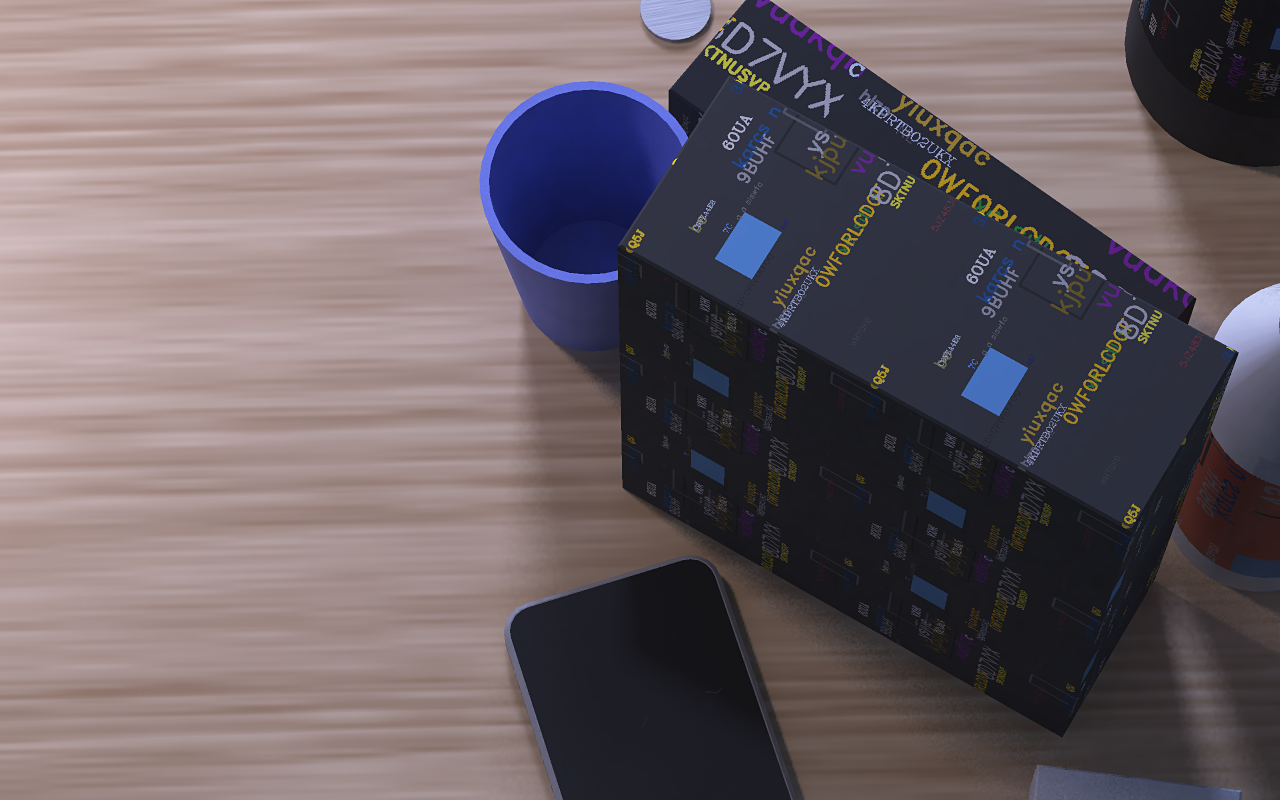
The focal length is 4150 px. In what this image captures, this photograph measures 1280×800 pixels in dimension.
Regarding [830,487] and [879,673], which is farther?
[879,673]

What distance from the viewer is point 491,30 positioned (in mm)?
1423

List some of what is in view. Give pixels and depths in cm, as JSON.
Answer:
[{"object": "cup", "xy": [574, 199], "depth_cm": 138.0}]

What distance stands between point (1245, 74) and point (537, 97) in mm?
229

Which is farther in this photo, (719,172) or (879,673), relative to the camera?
(879,673)

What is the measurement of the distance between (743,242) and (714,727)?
0.717 ft

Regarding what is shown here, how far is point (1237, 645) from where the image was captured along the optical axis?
4.416 feet

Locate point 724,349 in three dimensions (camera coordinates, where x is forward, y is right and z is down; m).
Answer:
(1.194, 0.024, -0.015)

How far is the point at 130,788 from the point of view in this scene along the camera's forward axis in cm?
133.0

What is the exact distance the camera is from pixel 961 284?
45.83 inches

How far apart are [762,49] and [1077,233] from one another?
12.2 centimetres

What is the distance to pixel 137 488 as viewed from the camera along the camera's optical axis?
1.366 m

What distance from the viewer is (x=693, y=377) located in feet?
4.035

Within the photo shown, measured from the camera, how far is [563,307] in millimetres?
1331

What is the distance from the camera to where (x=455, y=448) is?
4.495 ft

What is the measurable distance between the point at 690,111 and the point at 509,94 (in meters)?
0.072

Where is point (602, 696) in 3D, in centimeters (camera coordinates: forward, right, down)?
(133.2, -1.2, 9.5)
